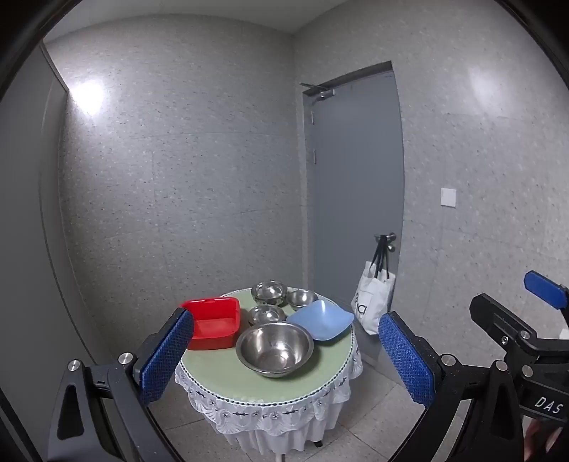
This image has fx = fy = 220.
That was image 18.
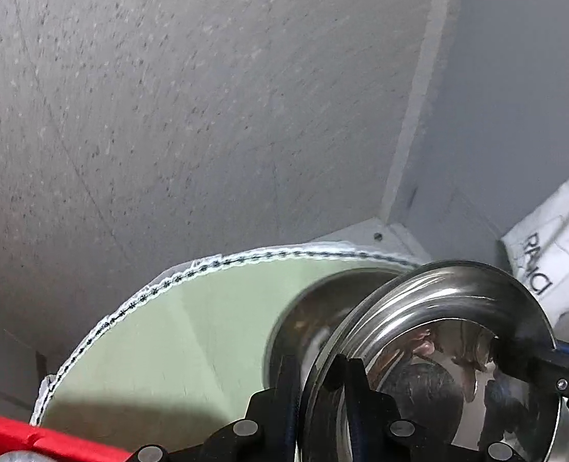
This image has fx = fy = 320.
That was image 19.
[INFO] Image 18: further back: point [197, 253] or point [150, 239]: point [197, 253]
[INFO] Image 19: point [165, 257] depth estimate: 118.7 centimetres
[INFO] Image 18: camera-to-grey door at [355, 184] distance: 108.2 centimetres
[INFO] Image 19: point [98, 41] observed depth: 54.7 centimetres
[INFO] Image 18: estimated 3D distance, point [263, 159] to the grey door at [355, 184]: 54.7 centimetres
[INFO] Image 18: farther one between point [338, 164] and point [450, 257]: point [338, 164]
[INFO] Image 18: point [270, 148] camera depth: 124.4 centimetres
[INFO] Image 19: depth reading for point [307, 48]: 83.2 centimetres
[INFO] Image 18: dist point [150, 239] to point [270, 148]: 85.1 centimetres
